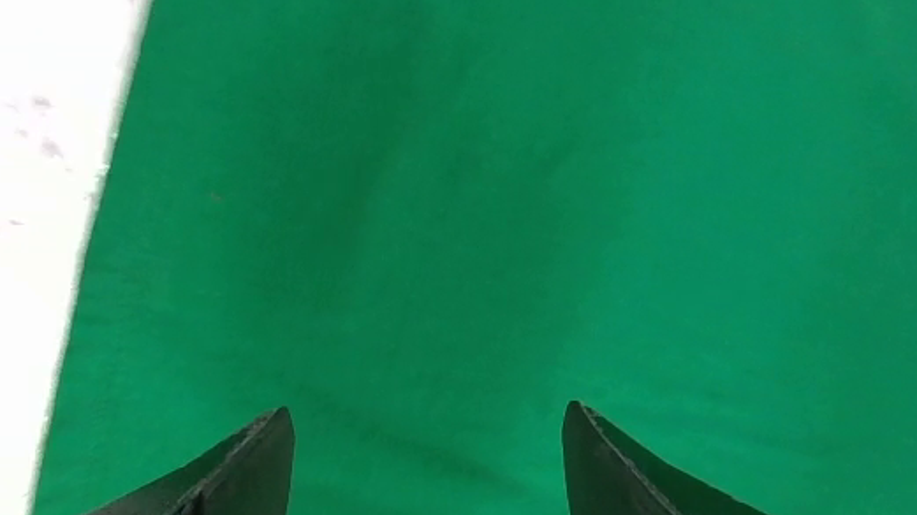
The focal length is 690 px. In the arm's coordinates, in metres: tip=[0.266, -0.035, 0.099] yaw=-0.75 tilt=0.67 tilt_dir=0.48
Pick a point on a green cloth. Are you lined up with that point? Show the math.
Green cloth: at (463, 174)
Spot straight below the gripper: (356, 329)
Offset right in the image ≈ 0.037 m
Offset up in the image ≈ 0.052 m
Image right, in the arm's axes = (cos(yaw), sin(yaw)) = (cos(-0.75), sin(-0.75)) = (0.732, -0.682)
Image up, in the arm's axes = (-sin(yaw), cos(yaw)) = (0.682, 0.732)
Move = offset right * image right + offset up * image up = 0.037 * (0.732, -0.682) + 0.052 * (0.682, 0.732) = (0.063, 0.013) m
Target = tip + move = (0.266, -0.035) + (0.063, 0.013) = (0.329, -0.022) m
Distance to move = sqrt(0.063^2 + 0.013^2) = 0.064 m
Lined up (within 0.02 m)? 0.064 >= 0.02, so no
